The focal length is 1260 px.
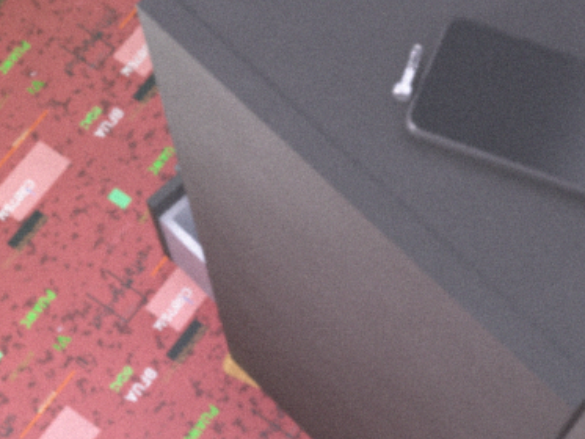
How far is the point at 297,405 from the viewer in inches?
44.91

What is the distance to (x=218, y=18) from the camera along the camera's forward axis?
0.662 metres

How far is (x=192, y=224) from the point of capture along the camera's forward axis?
4.013ft

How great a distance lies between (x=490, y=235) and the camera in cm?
60.9

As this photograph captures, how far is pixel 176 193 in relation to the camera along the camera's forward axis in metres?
1.165

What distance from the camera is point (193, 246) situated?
1163 mm

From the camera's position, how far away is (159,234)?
1.220 m

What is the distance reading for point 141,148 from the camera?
134.8 cm

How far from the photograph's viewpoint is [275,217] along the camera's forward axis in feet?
2.442

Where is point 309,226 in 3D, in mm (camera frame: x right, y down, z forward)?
(10, 4, 701)
